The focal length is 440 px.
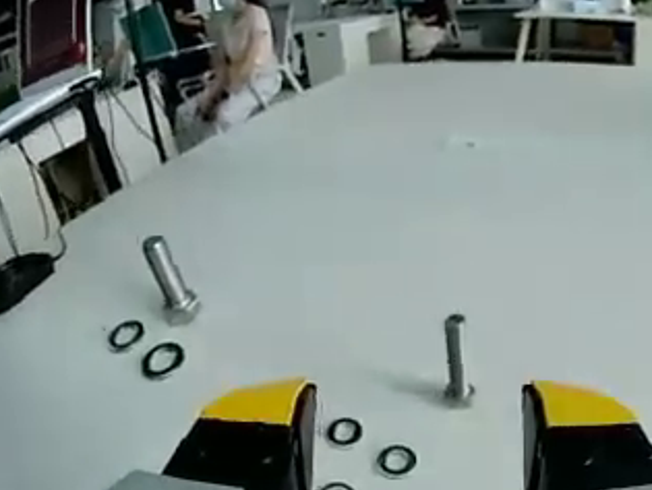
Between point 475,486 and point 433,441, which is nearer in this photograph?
point 475,486

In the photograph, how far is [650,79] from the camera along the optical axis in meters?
0.64

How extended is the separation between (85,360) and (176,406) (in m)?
0.11

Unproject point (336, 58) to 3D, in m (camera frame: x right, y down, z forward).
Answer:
(0.052, -1.511, 3.347)

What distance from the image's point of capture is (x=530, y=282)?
272 millimetres

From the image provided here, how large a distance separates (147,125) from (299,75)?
1.85 meters

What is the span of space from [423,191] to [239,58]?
6.701ft

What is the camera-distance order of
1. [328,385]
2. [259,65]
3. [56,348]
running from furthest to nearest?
[259,65] → [56,348] → [328,385]

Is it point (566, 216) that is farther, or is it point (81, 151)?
point (81, 151)

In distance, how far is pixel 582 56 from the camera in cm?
364.4

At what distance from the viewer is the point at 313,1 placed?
565.2cm

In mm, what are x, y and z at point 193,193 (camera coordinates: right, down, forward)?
(-171, -62, 542)

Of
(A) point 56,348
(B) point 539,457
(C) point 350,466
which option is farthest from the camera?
(A) point 56,348

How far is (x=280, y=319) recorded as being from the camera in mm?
301

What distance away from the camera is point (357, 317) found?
286 mm

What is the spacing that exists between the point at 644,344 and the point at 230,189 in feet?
1.51

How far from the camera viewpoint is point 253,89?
2.18 metres

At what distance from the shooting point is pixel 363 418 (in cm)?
21.7

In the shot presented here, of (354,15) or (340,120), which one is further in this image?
(354,15)

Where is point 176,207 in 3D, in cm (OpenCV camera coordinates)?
(-18.3, -4.1, 51.1)

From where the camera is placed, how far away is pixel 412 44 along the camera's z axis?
3905mm

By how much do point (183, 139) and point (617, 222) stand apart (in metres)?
2.28

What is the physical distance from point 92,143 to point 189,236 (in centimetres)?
54.3
